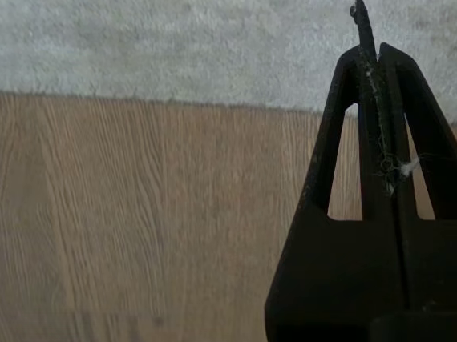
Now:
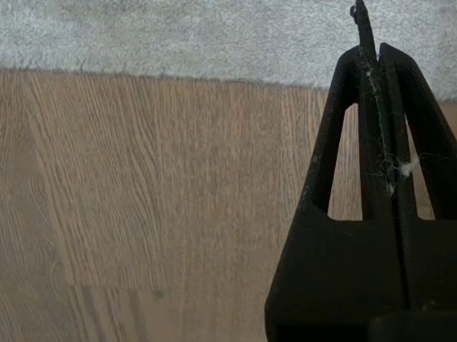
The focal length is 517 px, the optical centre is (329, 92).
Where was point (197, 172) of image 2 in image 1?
[200, 195]
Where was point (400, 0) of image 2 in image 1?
[393, 28]
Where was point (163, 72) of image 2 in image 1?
[172, 97]
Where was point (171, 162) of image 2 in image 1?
[176, 185]
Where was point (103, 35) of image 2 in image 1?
[116, 61]
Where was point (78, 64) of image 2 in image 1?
[92, 89]
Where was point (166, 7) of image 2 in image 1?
[176, 35]
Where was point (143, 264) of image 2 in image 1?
[144, 289]
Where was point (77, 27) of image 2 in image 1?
[92, 54]
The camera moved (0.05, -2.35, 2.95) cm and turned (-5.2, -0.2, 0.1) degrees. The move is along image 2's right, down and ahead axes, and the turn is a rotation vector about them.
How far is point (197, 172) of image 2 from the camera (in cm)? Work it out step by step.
Same point in image 1: (200, 195)
Lens distortion: small
Corrected for the turn = (200, 195) rotated by (5.2, 0.2, -0.1) degrees = (204, 147)
Disparity in y = 147 - 172 = -25 px
Pixels from centre = 147 - 92 = 55 px
Depth = (focal length * move down - pixels from centre * move ahead) / disparity = (517 * (-2.35) - 55 * 2.95) / (-25) = (-1214.95 - 162.25) / (-25) = -1377.2 / (-25) = 55.1 cm
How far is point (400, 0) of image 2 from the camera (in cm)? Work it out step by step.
Same point in image 1: (393, 28)
Lens distortion: small
Corrected for the turn = (393, 28) rotated by (5.2, 0.2, -0.1) degrees = (396, -20)
Disparity in y = -20 - 0 = -20 px
Pixels from centre = -20 - 92 = -112 px
Depth = (focal length * move down - pixels from centre * move ahead) / disparity = (517 * (-2.35) - (-112) * 2.95) / (-20) = (-1214.95 - (-330.4)) / (-20) = -884.55 / (-20) = 44.2 cm
